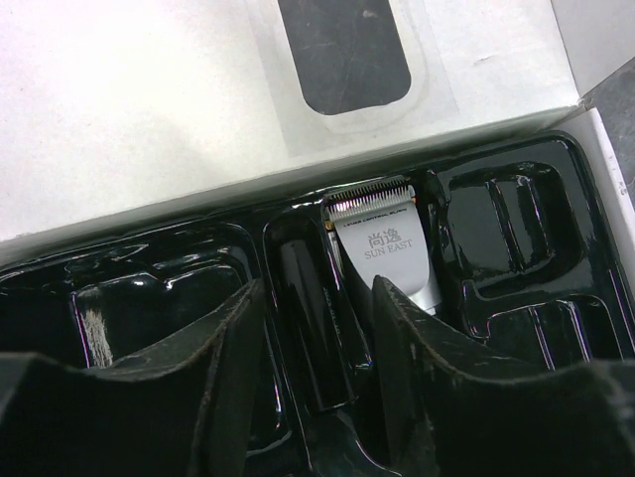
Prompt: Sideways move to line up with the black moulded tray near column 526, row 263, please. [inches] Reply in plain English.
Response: To line the gripper up with the black moulded tray near column 526, row 263, it needs to move 3.7 in right.

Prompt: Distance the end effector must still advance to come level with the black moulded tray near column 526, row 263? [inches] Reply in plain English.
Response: Counting only the direction the gripper points, the black moulded tray near column 526, row 263 is ahead of the jaw tips by 0.9 in.

